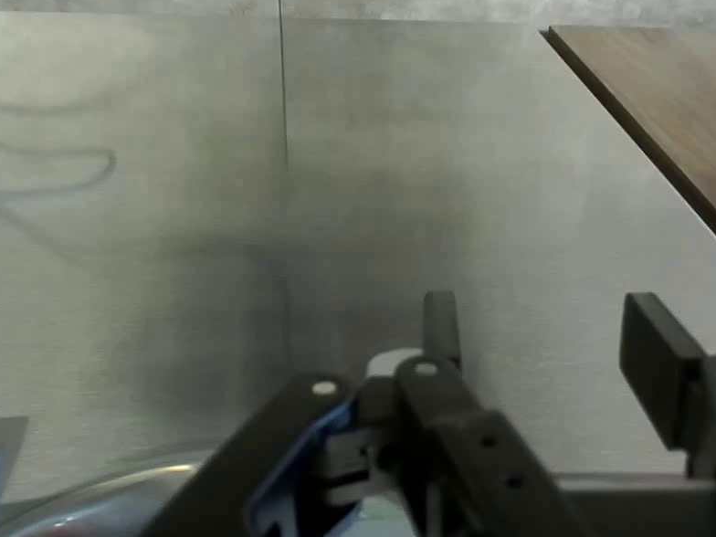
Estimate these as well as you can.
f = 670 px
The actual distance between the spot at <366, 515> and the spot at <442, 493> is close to 15.3 cm.
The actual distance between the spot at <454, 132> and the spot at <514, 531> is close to 46.2 cm.
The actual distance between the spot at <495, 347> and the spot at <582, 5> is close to 66.3 cm.
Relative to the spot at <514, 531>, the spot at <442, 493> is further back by 2.2 cm.
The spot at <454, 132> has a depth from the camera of 51.4 cm.
